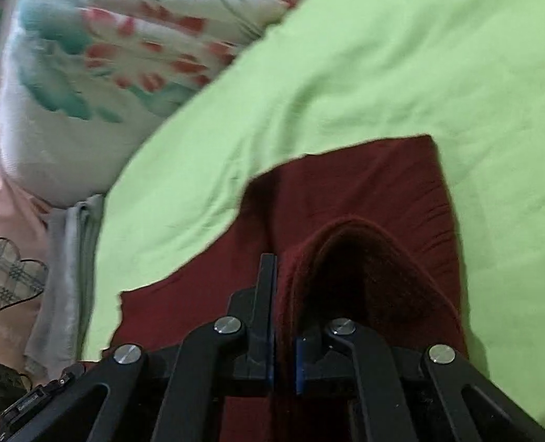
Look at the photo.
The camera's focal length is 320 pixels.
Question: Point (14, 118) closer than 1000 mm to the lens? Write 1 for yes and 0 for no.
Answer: 1

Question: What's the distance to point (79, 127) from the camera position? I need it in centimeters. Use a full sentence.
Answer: In camera coordinates, point (79, 127) has a depth of 50.5 cm.

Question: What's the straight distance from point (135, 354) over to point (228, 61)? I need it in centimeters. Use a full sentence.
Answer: The estimated distance from point (228, 61) to point (135, 354) is 41.7 cm.

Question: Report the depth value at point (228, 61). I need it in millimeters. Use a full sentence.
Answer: The range from the camera to point (228, 61) is 402 mm.

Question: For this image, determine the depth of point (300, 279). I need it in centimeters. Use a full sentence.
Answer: The estimated depth of point (300, 279) from the camera is 9.6 cm.

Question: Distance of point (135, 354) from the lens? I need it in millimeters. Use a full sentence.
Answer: Seen from the camera, point (135, 354) lies at a depth of 72 mm.

